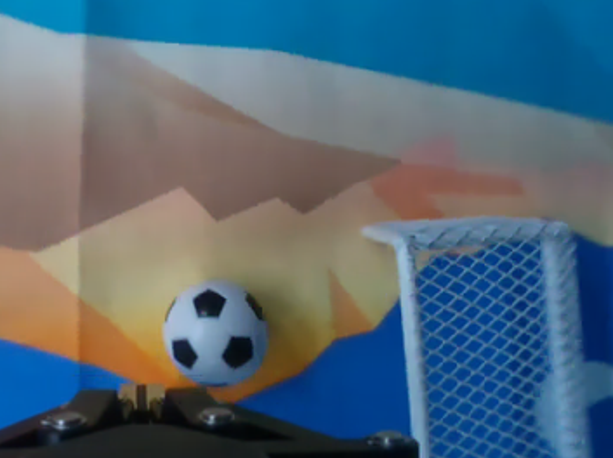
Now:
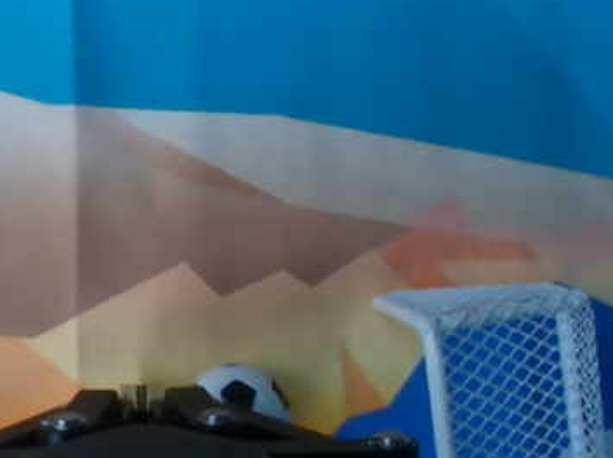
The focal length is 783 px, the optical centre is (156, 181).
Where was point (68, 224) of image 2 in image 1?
[75, 155]
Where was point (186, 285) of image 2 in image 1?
[184, 208]
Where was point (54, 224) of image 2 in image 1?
[62, 155]
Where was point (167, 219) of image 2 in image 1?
[167, 147]
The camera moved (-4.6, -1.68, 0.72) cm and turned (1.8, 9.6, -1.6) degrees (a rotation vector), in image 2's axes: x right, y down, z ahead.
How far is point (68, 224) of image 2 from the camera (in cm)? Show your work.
Match in image 1: (75, 155)
Lens distortion: small
With the camera's turn undone = (75, 155) rotated by (-1.8, -9.6, 1.6) degrees = (-61, 175)
Disparity in x = -61 − 68 = -129 px
Pixels from centre = -61 − 156 = -217 px
Depth = (focal length × move right − pixels from centre × move ahead) / disparity = (783 × (-4.6) − (-217) × 0.72) / (-129) = (-3601.8 − (-156.24)) / (-129) = -3445.56 / (-129) = 26.7 cm
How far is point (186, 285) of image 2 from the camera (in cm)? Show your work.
Match in image 1: (184, 208)
Lens distortion: small
With the camera's turn undone = (184, 208) rotated by (-1.8, -9.6, 1.6) degrees = (51, 232)
Disparity in x = 51 − 186 = -135 px
Pixels from centre = 51 − 156 = -105 px
Depth = (focal length × move right − pixels from centre × move ahead) / disparity = (783 × (-4.6) − (-105) × 0.72) / (-135) = (-3601.8 − (-75.6)) / (-135) = -3526.2 / (-135) = 26.1 cm
